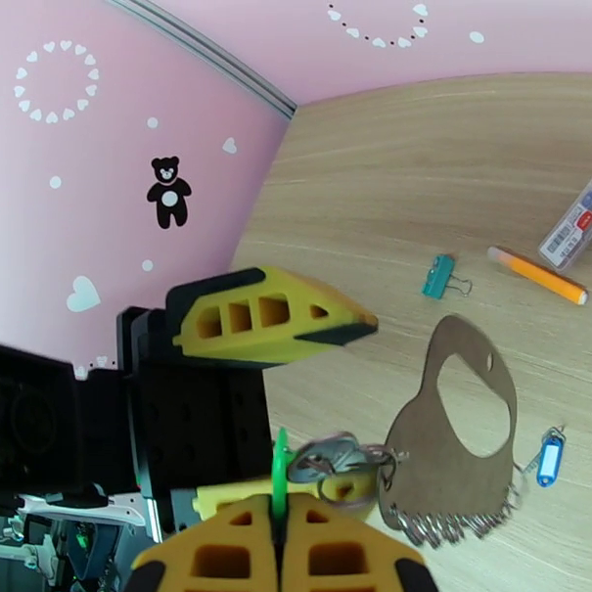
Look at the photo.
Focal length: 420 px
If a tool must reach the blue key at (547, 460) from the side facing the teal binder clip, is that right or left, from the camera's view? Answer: Left.
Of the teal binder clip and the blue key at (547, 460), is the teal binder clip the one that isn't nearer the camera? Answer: Yes.
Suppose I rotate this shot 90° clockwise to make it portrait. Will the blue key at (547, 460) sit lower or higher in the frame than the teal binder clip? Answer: Lower.
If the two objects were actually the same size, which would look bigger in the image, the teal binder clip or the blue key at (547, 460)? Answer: The blue key.
